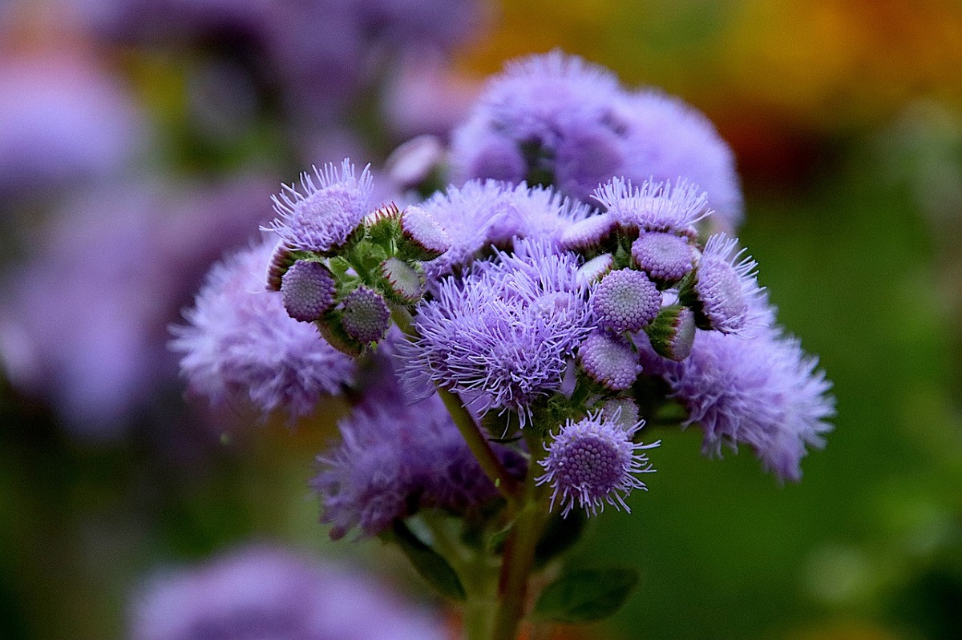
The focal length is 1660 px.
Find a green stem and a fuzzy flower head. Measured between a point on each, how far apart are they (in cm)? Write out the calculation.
Green stem: pixel (520, 549), depth ≈ 15.1 cm
Fuzzy flower head: pixel (398, 462), depth ≈ 15.1 cm
Difference in the image plane ≈ 1.4 cm
Depth difference = 15.1 - 15.1 = 0.0 cm
Straight-line distance = √(difference in the image plane² + depth difference²) = √(1.4² + 0.0²) = 1.4 cm
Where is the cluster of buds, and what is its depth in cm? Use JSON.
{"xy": [655, 275], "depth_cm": 13.7}
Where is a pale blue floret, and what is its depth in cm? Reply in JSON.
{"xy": [595, 463], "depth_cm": 13.3}
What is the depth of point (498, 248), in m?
0.15
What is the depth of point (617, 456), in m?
0.13
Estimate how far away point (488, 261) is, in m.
0.14
